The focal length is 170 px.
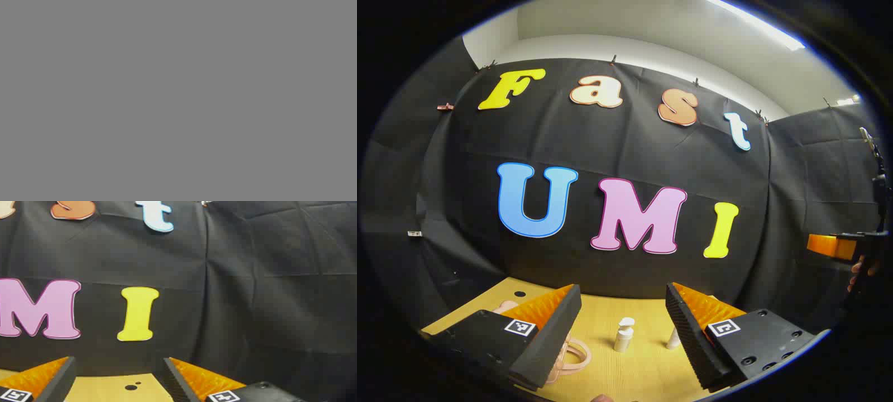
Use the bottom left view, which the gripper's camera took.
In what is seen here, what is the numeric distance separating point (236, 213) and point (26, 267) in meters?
1.038

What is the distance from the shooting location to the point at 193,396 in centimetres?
8.8

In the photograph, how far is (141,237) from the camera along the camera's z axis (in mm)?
676

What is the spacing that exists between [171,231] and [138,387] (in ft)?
2.749

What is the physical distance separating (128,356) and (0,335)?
60.2cm

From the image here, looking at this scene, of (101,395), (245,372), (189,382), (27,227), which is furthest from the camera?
(245,372)

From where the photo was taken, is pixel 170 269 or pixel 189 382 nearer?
pixel 189 382

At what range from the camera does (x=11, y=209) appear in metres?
0.335

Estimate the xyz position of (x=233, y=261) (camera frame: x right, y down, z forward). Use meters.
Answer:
(0.295, -0.216, 0.800)

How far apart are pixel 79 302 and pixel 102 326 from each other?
0.145 meters

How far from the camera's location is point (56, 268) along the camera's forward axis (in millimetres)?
503

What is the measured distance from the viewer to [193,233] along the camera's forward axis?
82.2 cm

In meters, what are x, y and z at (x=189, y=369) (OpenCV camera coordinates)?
(0.012, 0.060, 0.125)

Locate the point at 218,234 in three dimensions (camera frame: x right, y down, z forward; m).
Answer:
(0.248, -0.393, 0.835)

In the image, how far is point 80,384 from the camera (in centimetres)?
59.8

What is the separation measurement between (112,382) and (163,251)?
2.398 feet

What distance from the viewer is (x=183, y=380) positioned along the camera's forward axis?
108 millimetres

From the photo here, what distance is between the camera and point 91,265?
580 millimetres

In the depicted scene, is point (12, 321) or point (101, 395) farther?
point (101, 395)

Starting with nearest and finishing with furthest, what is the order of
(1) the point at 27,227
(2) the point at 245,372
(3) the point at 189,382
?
(3) the point at 189,382 < (1) the point at 27,227 < (2) the point at 245,372

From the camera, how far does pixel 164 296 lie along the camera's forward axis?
30.26 inches

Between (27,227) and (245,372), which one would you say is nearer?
(27,227)

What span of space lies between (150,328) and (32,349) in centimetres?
54.3
